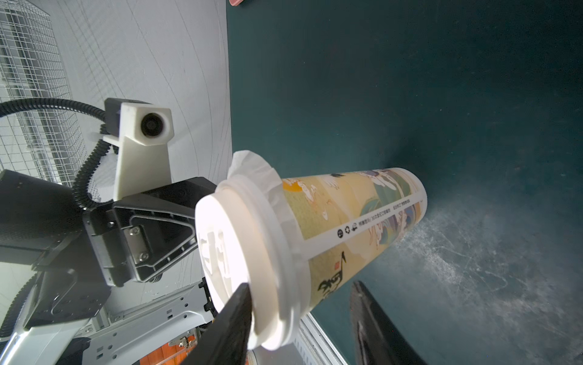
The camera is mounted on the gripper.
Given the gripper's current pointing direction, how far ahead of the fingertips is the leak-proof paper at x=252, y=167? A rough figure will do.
Roughly 4 cm ahead of the tips.
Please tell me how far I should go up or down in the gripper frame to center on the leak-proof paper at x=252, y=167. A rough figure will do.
Move the gripper 5 cm up.
